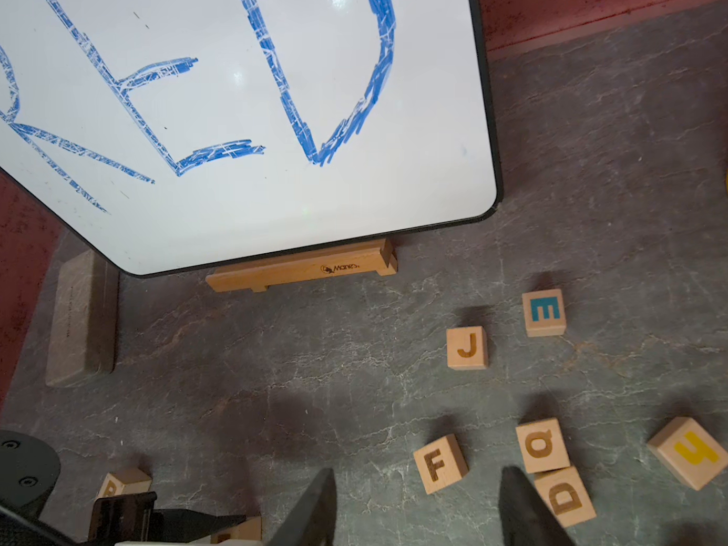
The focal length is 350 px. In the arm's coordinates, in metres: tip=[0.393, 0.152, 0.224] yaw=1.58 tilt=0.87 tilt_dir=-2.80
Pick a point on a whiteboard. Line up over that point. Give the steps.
Whiteboard: at (243, 91)
Going straight down, the gripper lands at: (508, 449)
Error right in the picture ≈ -0.135 m
Error up in the picture ≈ 0.208 m
Picture right, in the arm's axes = (cos(yaw), sin(yaw)) = (cos(1.58), sin(1.58)) = (-0.009, 1.000)
Picture up, in the arm's axes = (-sin(yaw), cos(yaw)) = (-1.000, -0.009)
Move = error right * picture right + error up * picture up = -0.135 * (-0.009, 1.000) + 0.208 * (-1.000, -0.009) = (-0.207, -0.137) m
Goal = tip + move = (0.393, 0.152) + (-0.207, -0.137) = (0.186, 0.015) m
Distance to move = sqrt((-0.207)^2 + (-0.137)^2) = 0.248 m
Already lined up (within 0.02 m)? 0.248 >= 0.02, so no
